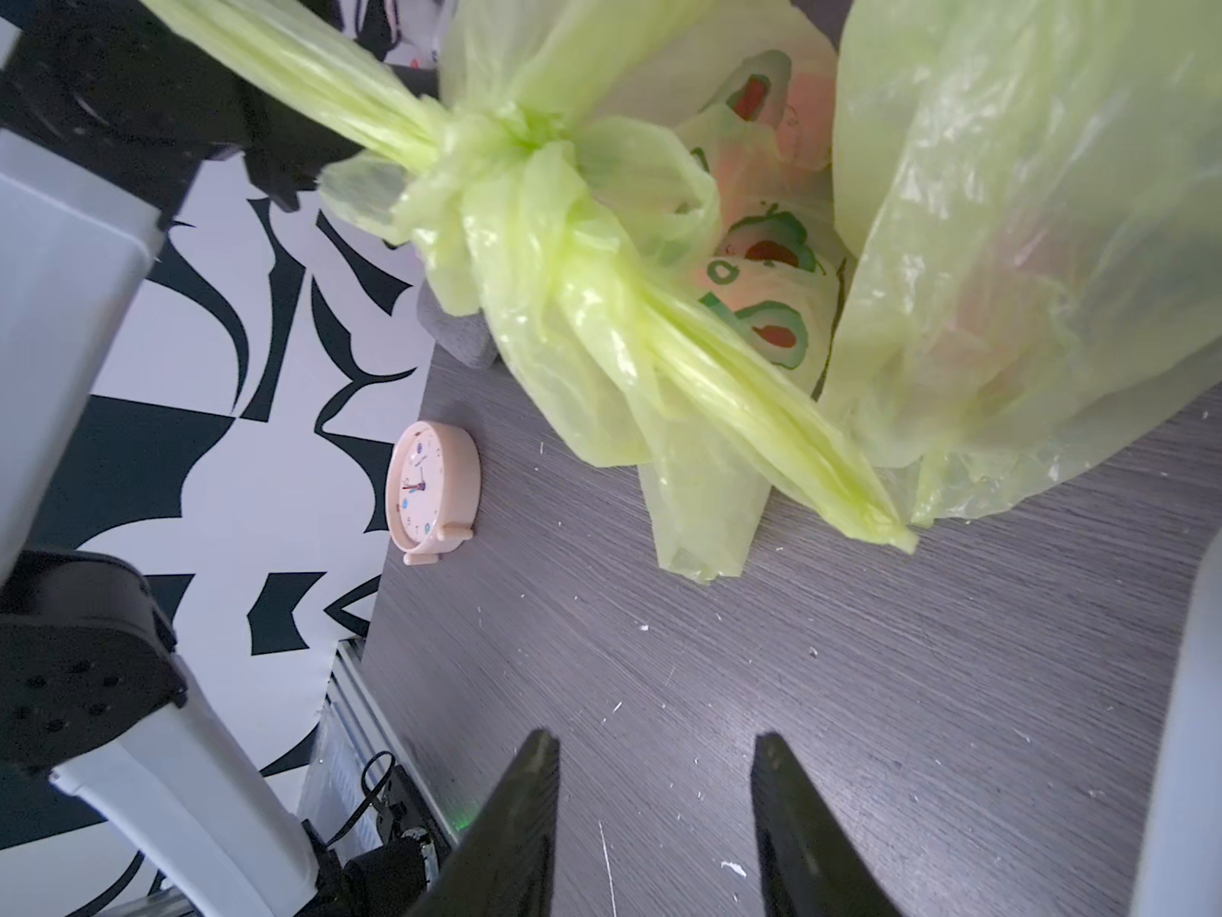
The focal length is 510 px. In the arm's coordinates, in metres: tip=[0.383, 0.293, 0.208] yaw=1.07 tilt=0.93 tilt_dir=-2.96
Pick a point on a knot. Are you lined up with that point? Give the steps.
Knot: at (502, 150)
Where the gripper would land, going straight down: (939, 651)
Offset right in the image ~ -0.039 m
Offset up in the image ~ 0.129 m
Image right, in the arm's axes = (cos(yaw), sin(yaw)) = (cos(1.07), sin(1.07)) = (0.480, 0.877)
Image up, in the arm's axes = (-sin(yaw), cos(yaw)) = (-0.877, 0.480)
Move = offset right * image right + offset up * image up = -0.039 * (0.480, 0.877) + 0.129 * (-0.877, 0.480) = (-0.132, 0.028) m
Goal = tip + move = (0.383, 0.293) + (-0.132, 0.028) = (0.251, 0.321) m
Distance to move = sqrt((-0.132)**2 + 0.028**2) = 0.135 m
Lined up (within 0.02 m)? 0.135 >= 0.02, so no
